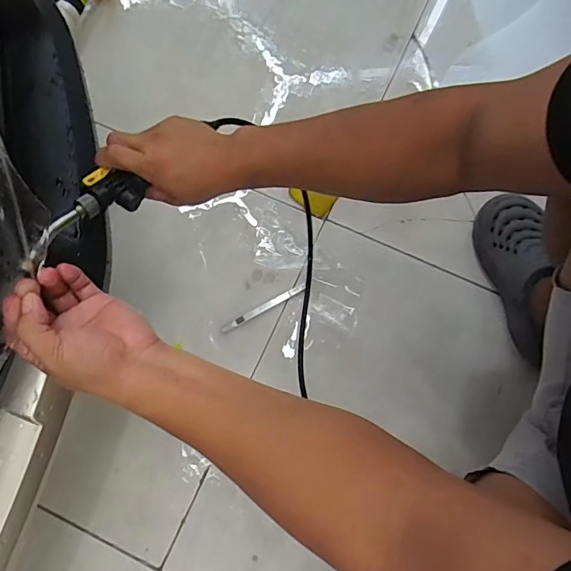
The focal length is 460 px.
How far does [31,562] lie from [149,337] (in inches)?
20.88

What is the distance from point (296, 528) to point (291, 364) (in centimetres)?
42.4

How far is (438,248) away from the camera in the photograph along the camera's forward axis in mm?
742

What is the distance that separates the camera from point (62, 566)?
640mm

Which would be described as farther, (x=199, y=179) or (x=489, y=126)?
(x=199, y=179)

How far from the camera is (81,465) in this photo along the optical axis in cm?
66.9

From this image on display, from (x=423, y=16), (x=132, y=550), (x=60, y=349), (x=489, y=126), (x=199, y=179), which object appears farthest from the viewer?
(x=423, y=16)

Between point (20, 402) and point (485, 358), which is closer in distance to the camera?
point (20, 402)

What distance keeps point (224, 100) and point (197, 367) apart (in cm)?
60.2

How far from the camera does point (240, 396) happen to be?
0.329 m

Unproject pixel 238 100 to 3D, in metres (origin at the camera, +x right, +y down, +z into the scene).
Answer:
(-0.083, -0.321, 0.810)

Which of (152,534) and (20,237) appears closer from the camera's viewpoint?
(20,237)

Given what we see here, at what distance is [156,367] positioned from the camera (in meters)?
0.351

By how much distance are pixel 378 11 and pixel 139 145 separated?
0.577 metres

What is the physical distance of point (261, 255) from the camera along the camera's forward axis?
28.82 inches

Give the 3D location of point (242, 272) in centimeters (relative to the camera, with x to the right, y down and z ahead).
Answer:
(-6.9, -2.0, 72.6)

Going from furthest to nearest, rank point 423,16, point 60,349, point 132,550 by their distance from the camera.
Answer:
point 423,16 > point 132,550 > point 60,349

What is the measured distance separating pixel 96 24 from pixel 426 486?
89.6cm

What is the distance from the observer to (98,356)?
33.4cm

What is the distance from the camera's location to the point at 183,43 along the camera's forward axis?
793 mm

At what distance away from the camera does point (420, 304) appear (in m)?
0.725

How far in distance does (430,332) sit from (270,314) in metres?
0.250

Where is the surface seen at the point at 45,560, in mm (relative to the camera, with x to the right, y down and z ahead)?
(-357, 410, 643)
